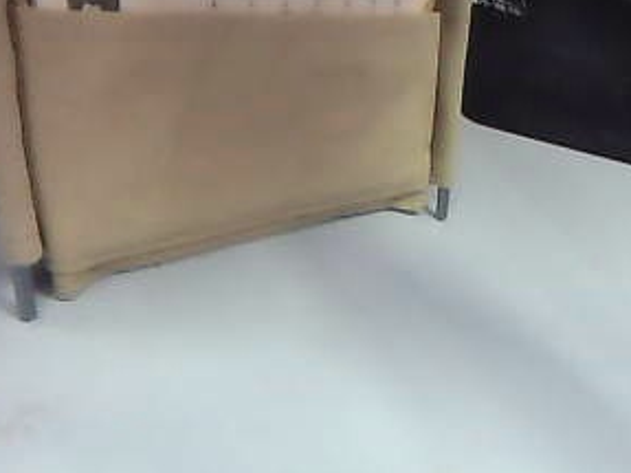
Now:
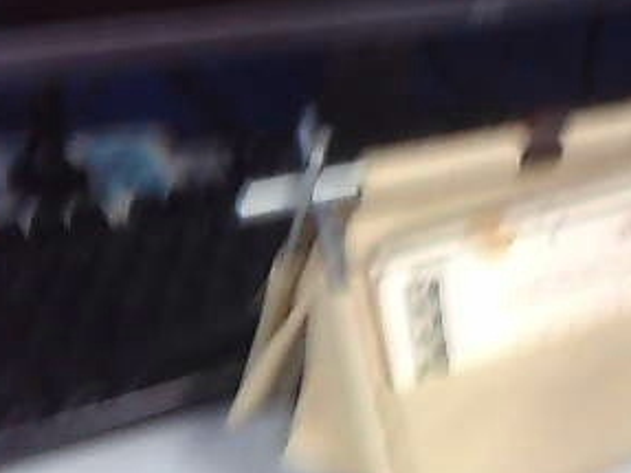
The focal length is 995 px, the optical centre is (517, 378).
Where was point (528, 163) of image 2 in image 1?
out of view
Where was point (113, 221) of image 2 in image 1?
out of view
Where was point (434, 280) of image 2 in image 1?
out of view
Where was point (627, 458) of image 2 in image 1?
[325, 202]
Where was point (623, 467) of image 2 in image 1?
[316, 216]
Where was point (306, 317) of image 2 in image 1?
out of view
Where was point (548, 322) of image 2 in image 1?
out of view
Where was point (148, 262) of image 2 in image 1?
out of view
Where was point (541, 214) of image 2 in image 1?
out of view
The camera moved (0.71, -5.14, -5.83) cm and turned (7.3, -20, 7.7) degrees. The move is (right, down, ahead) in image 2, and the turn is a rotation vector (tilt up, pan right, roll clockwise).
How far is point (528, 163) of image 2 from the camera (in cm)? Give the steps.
Same point in image 1: out of view, so can't triangulate
Estimated depth ~ 36.5 cm
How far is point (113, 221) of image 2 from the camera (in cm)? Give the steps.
Same point in image 1: out of view, so can't triangulate
Estimated depth ~ 49.1 cm
